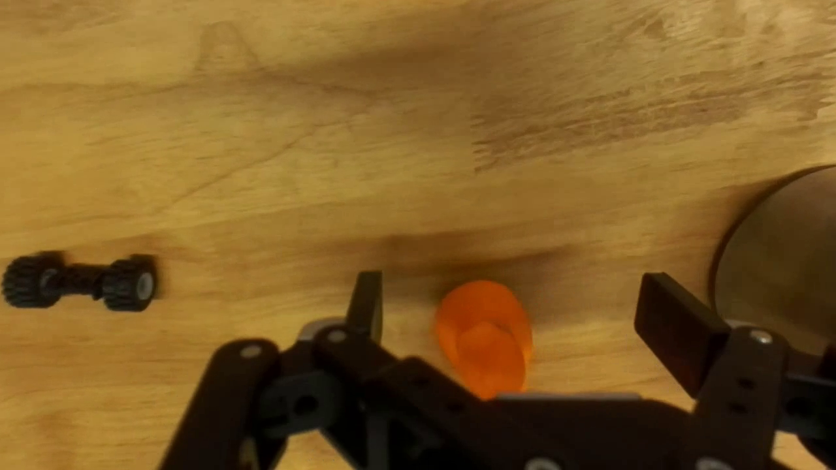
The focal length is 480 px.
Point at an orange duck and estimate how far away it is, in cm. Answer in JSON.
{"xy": [485, 340], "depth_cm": 16.3}
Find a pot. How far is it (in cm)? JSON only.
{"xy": [780, 261], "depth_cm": 16.5}
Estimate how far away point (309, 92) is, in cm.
17.8
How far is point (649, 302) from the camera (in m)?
0.152
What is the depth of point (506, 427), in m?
0.076
